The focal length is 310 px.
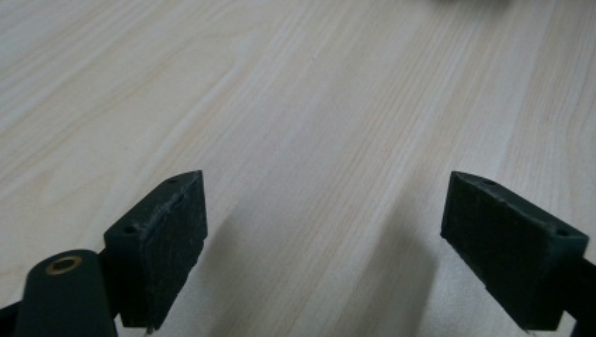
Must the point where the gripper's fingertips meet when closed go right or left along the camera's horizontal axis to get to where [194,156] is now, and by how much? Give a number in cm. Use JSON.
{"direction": "left", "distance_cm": 5.2}

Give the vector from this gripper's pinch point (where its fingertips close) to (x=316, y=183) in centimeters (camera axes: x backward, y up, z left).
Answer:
(-0.5, 0.2, 0.2)

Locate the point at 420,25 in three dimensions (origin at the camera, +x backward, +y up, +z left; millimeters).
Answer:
(-157, 74, -64)

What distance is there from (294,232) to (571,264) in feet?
0.247

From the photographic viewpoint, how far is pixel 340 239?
11.0cm

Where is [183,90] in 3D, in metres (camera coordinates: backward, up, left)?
(-0.138, 0.036, 0.052)

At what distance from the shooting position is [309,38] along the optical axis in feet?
0.501

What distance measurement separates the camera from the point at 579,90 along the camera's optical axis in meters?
0.139

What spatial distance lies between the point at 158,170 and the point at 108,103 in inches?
1.72

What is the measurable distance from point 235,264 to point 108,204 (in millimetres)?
54

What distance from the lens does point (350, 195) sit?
11.7 cm

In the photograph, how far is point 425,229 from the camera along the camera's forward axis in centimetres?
11.1

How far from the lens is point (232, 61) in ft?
0.480

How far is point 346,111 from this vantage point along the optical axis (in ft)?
0.438

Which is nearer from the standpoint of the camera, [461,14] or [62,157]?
[62,157]

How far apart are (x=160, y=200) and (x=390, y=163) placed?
86 mm

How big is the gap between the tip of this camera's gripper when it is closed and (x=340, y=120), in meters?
0.035

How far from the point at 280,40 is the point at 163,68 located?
0.058 m

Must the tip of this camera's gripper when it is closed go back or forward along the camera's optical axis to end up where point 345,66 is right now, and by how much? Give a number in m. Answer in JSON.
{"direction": "forward", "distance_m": 0.031}

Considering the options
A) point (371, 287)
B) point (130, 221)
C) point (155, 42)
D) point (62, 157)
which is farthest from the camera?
point (155, 42)

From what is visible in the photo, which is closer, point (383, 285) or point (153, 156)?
point (383, 285)

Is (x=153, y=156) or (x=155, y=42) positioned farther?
(x=155, y=42)

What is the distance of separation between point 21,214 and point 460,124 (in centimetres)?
17.8

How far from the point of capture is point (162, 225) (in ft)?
0.226

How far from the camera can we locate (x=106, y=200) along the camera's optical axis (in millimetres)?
115

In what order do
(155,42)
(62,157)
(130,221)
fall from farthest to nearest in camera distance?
(155,42)
(62,157)
(130,221)

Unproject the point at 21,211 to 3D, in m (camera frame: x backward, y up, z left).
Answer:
(-0.114, -0.016, 0.104)
